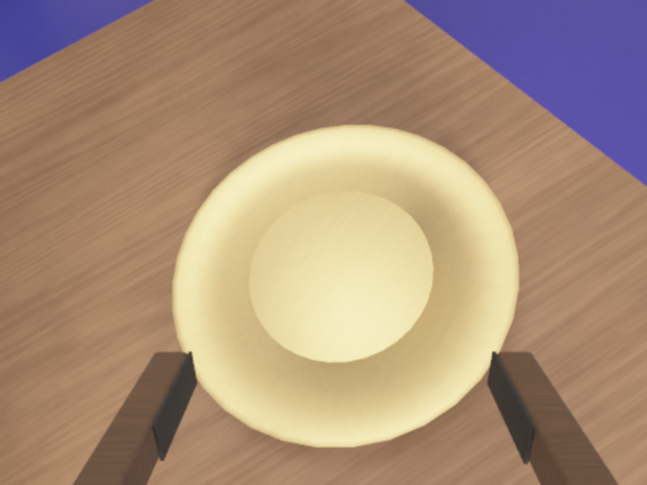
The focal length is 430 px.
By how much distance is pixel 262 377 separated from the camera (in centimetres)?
21.1

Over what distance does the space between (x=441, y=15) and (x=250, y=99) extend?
132.8cm

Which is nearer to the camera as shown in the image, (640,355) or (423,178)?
(640,355)

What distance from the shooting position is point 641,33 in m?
1.213

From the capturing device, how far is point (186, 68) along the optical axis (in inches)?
13.85

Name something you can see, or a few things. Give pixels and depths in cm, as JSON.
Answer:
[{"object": "plate", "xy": [345, 286], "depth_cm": 23.3}]

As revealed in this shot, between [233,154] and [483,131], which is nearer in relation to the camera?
[483,131]

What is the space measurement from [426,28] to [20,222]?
12.79 inches

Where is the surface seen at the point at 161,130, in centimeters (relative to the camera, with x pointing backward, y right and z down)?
(-32.4, -12.1, -8.4)

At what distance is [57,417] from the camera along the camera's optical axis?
23.4cm

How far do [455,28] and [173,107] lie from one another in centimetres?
129.5

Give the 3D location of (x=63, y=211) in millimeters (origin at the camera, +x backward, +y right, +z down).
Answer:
(-305, -183, -22)

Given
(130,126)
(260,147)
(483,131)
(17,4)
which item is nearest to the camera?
(483,131)

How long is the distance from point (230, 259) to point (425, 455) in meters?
0.142

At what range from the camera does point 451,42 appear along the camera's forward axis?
0.308 m

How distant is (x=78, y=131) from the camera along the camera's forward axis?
13.44 inches

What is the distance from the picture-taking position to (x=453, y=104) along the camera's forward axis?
0.281 meters

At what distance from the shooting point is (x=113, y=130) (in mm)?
334
